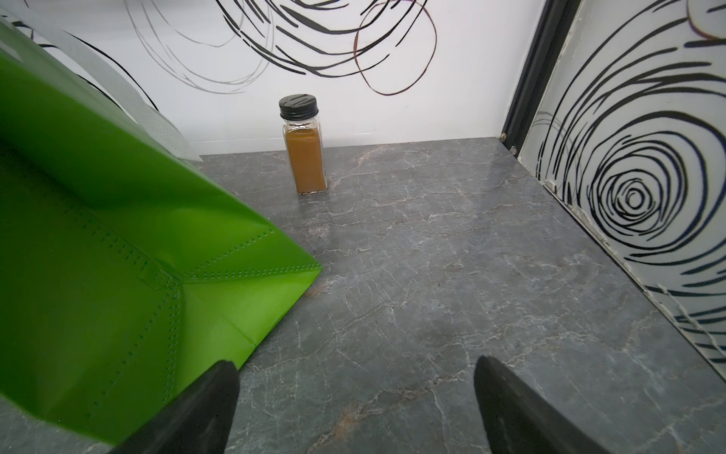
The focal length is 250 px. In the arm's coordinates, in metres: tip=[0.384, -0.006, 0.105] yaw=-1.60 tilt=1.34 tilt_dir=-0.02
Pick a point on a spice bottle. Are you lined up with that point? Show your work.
Spice bottle: pixel (298, 106)
Spot straight below the gripper: (365, 441)
Offset right in the image: about -0.062 m
Offset up in the image: about 0.244 m
Image right, in the arm's axes = (cos(yaw), sin(yaw)) = (cos(-1.60), sin(-1.60)) = (-0.029, -1.000)
Image up, in the arm's axes = (-sin(yaw), cos(yaw)) = (1.000, -0.029)
Move = offset right * image right + offset up * image up = -0.062 * (-0.029, -1.000) + 0.244 * (1.000, -0.029) = (0.246, 0.055) m
Target = tip + move = (0.384, -0.006) + (0.246, 0.055) = (0.630, 0.049) m
Length of the move = sqrt(0.246^2 + 0.055^2) = 0.252 m
Lined up (within 0.02 m)? 0.252 >= 0.02, so no
